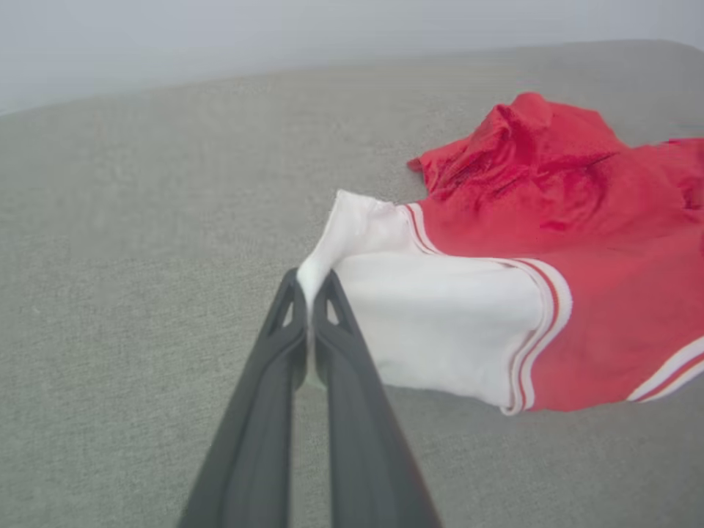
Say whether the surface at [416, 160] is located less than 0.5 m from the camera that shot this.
yes
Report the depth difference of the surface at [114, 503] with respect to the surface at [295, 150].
about -0.135 m
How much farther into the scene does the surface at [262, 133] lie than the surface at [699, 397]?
about 0.077 m
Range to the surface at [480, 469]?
about 0.214 m
